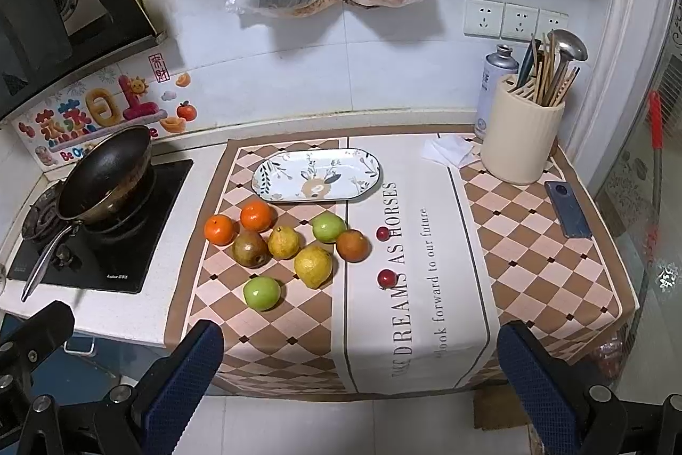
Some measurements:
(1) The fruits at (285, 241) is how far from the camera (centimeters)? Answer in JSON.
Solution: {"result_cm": 56.8}
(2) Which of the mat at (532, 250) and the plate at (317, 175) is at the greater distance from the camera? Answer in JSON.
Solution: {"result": "plate"}
